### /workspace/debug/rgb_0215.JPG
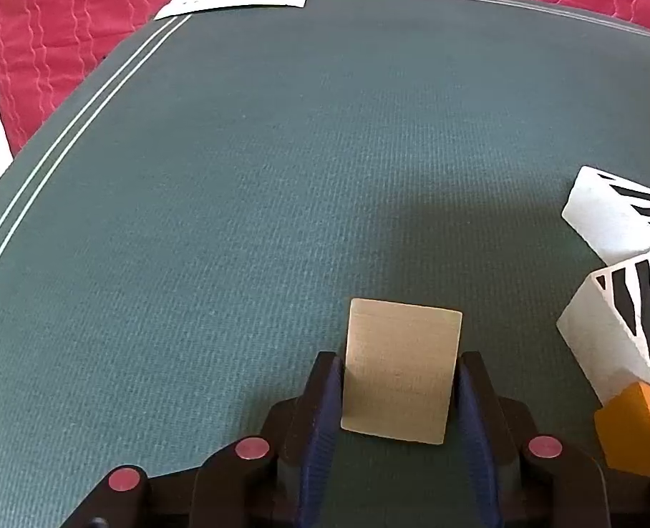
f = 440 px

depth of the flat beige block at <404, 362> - 11.3 cm
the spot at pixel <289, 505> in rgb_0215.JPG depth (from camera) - 7.0 cm
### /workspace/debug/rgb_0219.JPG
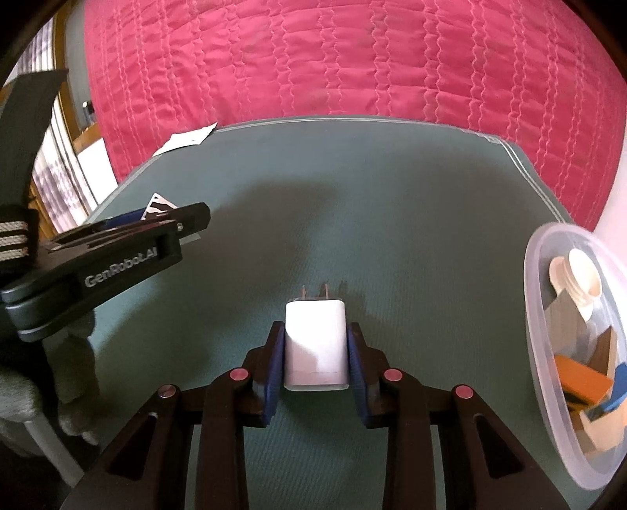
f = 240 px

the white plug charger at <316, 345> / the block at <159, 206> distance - 14.6 cm
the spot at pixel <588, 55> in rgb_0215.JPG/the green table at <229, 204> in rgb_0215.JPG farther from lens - The spot at pixel <588, 55> in rgb_0215.JPG
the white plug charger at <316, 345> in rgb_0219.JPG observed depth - 10.8 cm
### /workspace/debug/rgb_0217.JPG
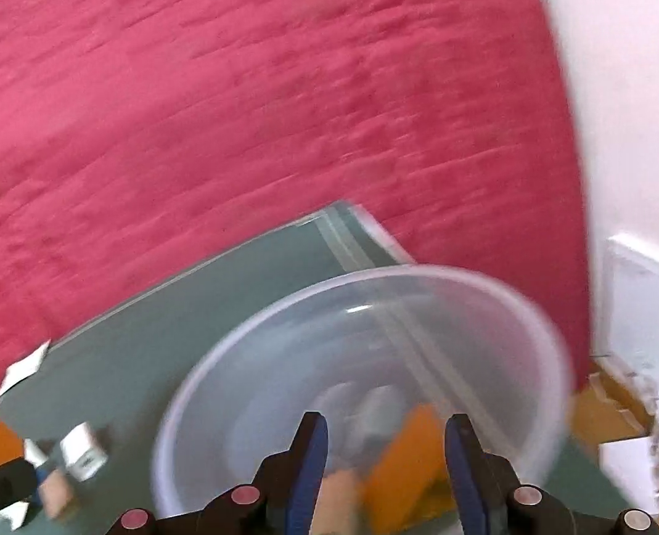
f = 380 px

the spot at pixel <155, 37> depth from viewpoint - 50.2 cm
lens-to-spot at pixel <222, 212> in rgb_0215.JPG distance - 18.8 cm
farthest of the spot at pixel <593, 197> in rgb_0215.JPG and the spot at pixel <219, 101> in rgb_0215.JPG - The spot at pixel <219, 101> in rgb_0215.JPG
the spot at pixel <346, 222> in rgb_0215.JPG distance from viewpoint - 18.1 cm
